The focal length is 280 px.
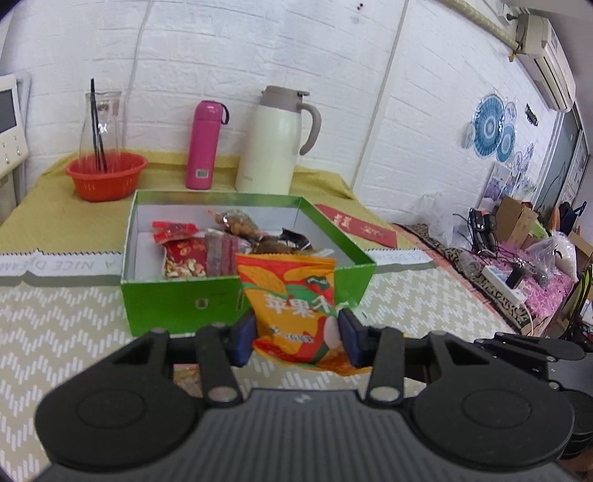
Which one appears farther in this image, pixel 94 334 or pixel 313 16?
pixel 313 16

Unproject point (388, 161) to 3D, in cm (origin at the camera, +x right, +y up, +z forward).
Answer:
(27.8, 28.7, 86.9)

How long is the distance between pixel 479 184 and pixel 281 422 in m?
1.476

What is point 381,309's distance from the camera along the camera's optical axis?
1.211 ft

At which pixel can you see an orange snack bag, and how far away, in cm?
[292,307], 15.4 cm

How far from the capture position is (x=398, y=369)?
0.071m

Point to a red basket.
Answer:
(105, 176)

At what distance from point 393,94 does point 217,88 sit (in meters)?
0.524

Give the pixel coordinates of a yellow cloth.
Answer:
[66,218]

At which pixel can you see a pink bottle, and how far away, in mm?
[205, 144], 544 mm

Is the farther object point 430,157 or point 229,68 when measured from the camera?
point 430,157

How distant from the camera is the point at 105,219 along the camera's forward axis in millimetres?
375

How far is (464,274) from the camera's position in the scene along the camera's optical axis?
0.758 m

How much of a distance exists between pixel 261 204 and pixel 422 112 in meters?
0.719

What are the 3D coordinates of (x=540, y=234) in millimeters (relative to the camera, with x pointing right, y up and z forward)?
(1492, 75, 1276)

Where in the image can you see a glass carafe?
(101,122)

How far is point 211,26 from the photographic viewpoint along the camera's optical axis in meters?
0.453

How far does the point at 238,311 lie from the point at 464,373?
23.2cm

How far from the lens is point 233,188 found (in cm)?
64.3

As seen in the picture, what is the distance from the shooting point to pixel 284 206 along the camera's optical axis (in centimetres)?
47.4

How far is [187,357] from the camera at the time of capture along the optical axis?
0.086m

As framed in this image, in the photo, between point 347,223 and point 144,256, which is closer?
point 144,256

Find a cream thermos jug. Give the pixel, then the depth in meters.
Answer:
[274,141], 0.567 meters
